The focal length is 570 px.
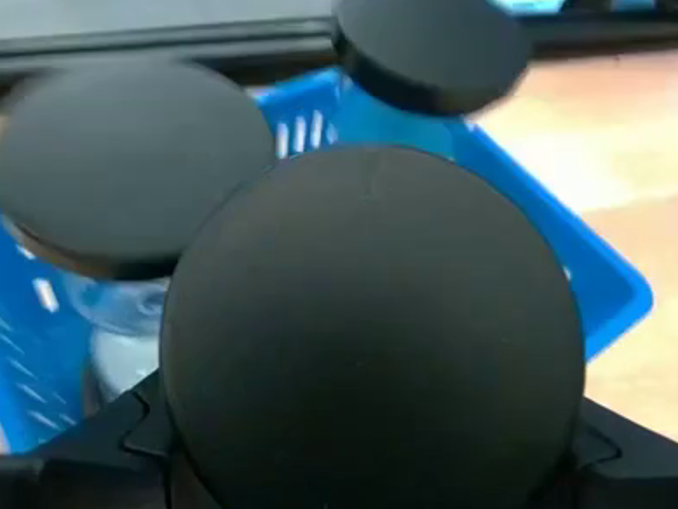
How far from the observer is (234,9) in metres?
1.759

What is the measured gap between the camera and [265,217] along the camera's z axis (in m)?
0.067

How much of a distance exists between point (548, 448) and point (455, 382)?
0.037ft

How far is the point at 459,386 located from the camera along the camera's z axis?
0.205 feet

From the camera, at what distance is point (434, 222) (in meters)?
0.067

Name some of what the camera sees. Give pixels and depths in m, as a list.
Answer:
- black round spool (372,347): 0.063 m
- basket (598,285): 0.163 m

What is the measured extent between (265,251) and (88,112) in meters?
0.044

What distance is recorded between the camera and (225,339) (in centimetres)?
6.3

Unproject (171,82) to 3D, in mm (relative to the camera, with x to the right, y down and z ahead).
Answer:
(-29, -30, 94)

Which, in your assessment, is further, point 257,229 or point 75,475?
point 257,229

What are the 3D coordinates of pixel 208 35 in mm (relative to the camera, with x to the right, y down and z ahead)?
(-58, -96, 241)

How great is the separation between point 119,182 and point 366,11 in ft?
0.240

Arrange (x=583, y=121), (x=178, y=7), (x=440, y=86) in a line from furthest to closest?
(x=178, y=7) > (x=583, y=121) > (x=440, y=86)

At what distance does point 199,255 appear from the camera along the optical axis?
2.62 inches

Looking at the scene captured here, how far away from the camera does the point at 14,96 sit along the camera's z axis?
21.1 cm

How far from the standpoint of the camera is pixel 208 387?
0.203ft

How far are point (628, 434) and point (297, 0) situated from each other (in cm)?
200.1

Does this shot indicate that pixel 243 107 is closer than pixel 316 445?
No
